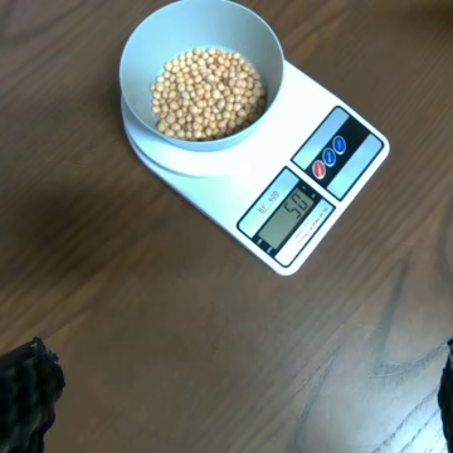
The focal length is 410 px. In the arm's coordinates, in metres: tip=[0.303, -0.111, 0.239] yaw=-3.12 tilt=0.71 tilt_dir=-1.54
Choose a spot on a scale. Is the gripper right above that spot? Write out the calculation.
Scale: pixel (273, 186)
Going straight down, the gripper lands at: (253, 342)
Gap right in the picture ≈ 0.016 m
Gap up in the picture ≈ 0.127 m
Picture right, in the arm's axes = (cos(yaw), sin(yaw)) = (cos(-3.12), sin(-3.12)) = (-1.000, -0.022)
Picture up, in the arm's axes = (-sin(yaw), cos(yaw)) = (0.022, -1.000)
Move = gap right × picture right + gap up × picture up = 0.016 × (-1.000, -0.022) + 0.127 × (0.022, -1.000) = (-0.013, -0.127) m
New position = tip + move = (0.303, -0.111) + (-0.013, -0.127) = (0.290, -0.238) m
Distance to move = √((-0.013)² + (-0.127)²) = 0.128 m
Lined up (within 0.02 m)? 0.128 ≥ 0.02, so no
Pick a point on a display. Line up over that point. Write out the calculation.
Display: pixel (291, 213)
Going straight down, the gripper lands at: (253, 342)
Gap right in the picture ≈ 0.031 m
Gap up in the picture ≈ 0.105 m
Picture right, in the arm's axes = (cos(yaw), sin(yaw)) = (cos(-3.12), sin(-3.12)) = (-1.000, -0.022)
Picture up, in the arm's axes = (-sin(yaw), cos(yaw)) = (0.022, -1.000)
Move = gap right × picture right + gap up × picture up = 0.031 × (-1.000, -0.022) + 0.105 × (0.022, -1.000) = (-0.029, -0.106) m
New position = tip + move = (0.303, -0.111) + (-0.029, -0.106) = (0.274, -0.217) m
Distance to move = √((-0.029)² + (-0.106)²) = 0.110 m
Lined up before moving (within 0.02 m)? 0.110 ≥ 0.02, so no
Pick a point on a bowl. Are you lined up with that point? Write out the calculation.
Bowl: pixel (204, 24)
Going straight down, the gripper lands at: (253, 342)
Gap right in the picture ≈ -0.041 m
Gap up in the picture ≈ 0.246 m
Picture right, in the arm's axes = (cos(yaw), sin(yaw)) = (cos(-3.12), sin(-3.12)) = (-1.000, -0.022)
Picture up, in the arm's axes = (-sin(yaw), cos(yaw)) = (0.022, -1.000)
Move = gap right × picture right + gap up × picture up = -0.041 × (-1.000, -0.022) + 0.246 × (0.022, -1.000) = (0.046, -0.245) m
New position = tip + move = (0.303, -0.111) + (0.046, -0.245) = (0.349, -0.356) m
Distance to move = √(0.046² + (-0.245)²) = 0.249 m
Lined up (within 0.02 m)? 0.249 ≥ 0.02, so no
